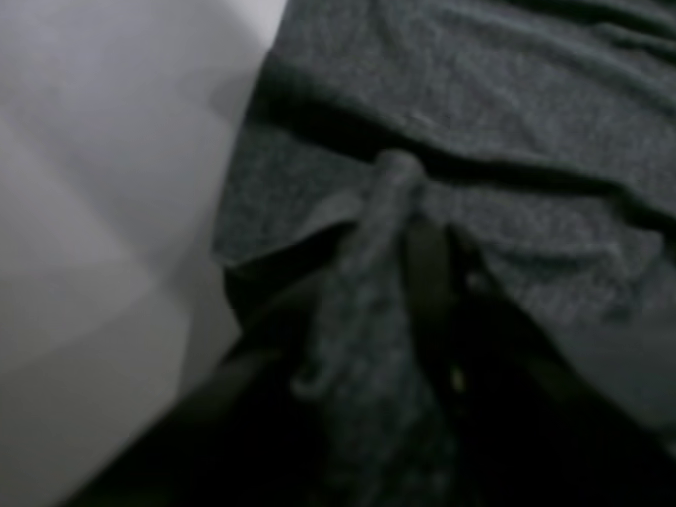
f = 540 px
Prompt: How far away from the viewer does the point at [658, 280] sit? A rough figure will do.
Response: Approx. 10 inches

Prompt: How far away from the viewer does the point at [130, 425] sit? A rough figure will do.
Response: Approx. 8 inches

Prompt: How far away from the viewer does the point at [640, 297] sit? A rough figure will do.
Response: Approx. 10 inches

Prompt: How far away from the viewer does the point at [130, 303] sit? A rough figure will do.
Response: Approx. 8 inches

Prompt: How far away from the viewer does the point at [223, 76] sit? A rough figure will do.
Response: Approx. 10 inches

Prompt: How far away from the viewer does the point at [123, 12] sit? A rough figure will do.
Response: Approx. 10 inches

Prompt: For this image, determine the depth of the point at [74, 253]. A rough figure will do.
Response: Approx. 9 inches

